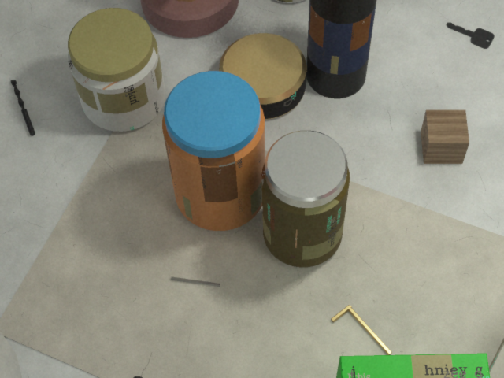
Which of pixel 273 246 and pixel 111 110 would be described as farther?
pixel 111 110

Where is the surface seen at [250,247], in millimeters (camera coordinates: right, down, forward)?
(-2, 53, 859)

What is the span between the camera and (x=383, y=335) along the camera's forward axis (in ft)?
2.68

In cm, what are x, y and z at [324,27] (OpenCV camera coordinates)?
(6.5, -14.5, 85.0)

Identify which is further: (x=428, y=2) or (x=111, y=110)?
(x=428, y=2)

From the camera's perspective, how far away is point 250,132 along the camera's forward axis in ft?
2.48

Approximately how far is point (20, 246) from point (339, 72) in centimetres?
33.7

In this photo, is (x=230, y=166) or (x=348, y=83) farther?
(x=348, y=83)

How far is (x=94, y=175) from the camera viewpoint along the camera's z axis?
35.44 inches

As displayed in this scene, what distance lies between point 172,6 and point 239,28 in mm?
74

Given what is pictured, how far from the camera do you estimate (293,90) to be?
90.5 centimetres

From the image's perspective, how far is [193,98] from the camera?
2.526 ft

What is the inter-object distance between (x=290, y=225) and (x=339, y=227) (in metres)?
0.06

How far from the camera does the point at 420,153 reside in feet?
2.97

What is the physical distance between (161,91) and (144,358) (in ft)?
0.85

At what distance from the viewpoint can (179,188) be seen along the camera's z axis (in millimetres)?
823

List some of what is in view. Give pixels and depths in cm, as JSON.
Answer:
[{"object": "key", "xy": [476, 35], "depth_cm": 96.9}]

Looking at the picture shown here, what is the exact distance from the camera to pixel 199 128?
755 mm
